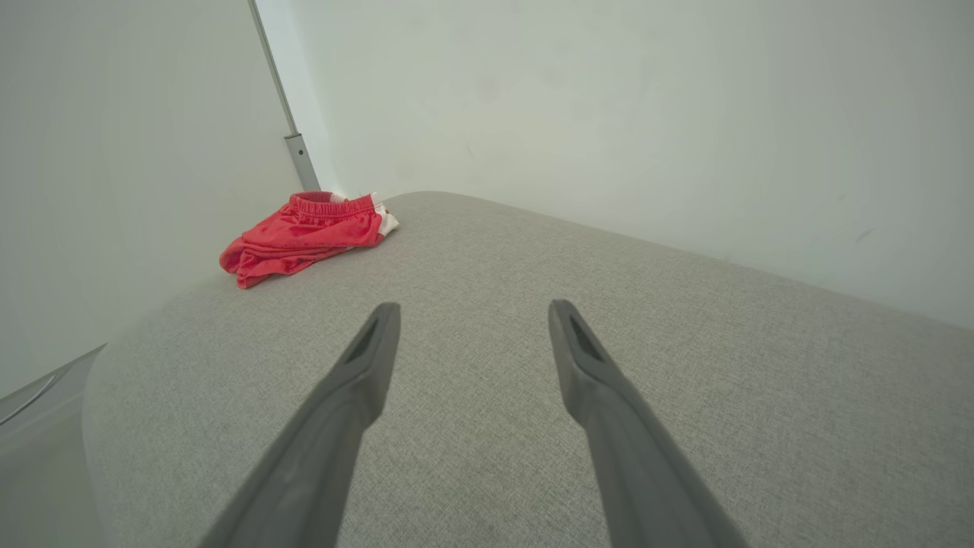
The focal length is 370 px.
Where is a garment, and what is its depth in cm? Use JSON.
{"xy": [300, 236], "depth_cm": 40.6}
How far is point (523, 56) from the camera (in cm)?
55.3
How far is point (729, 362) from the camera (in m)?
0.236
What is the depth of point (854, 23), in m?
0.321
